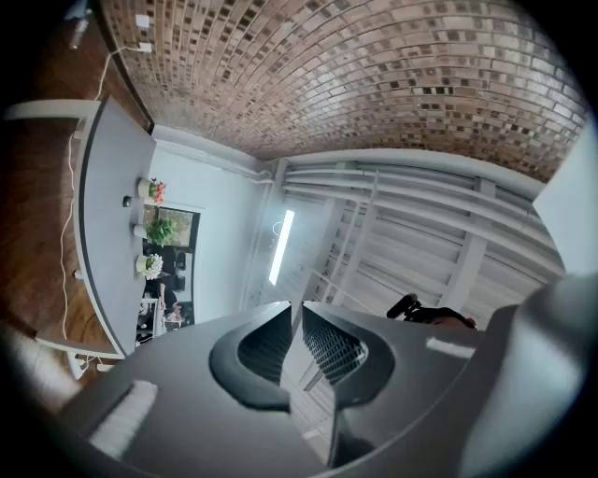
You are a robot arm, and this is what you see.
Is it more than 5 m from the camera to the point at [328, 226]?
nope
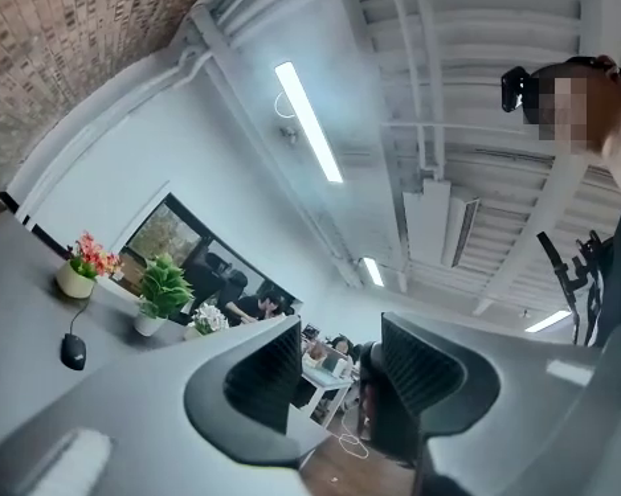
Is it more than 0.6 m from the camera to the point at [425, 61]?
yep
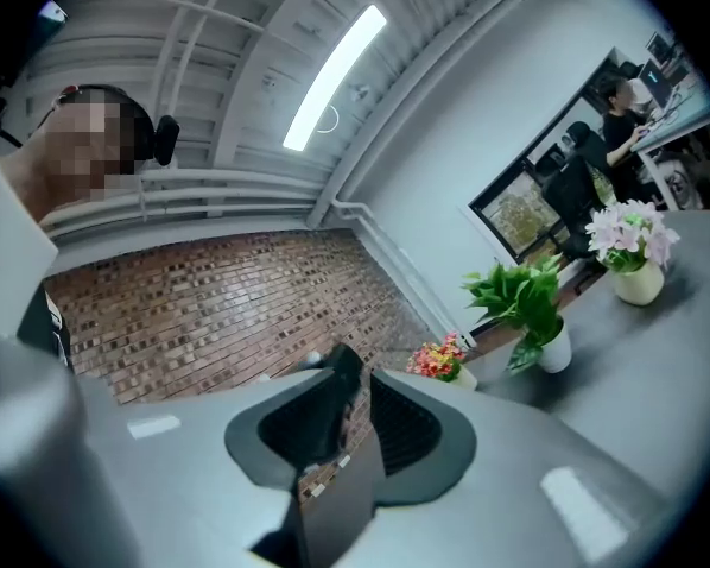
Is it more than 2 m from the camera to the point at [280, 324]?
nope
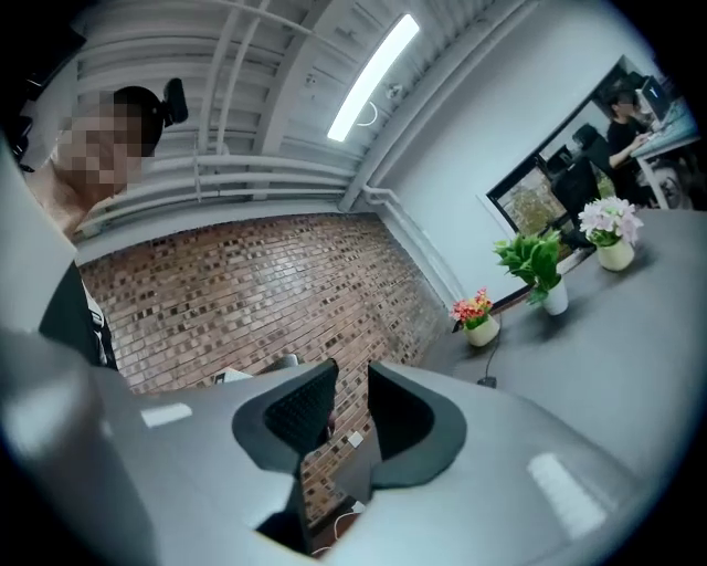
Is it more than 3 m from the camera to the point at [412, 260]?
nope
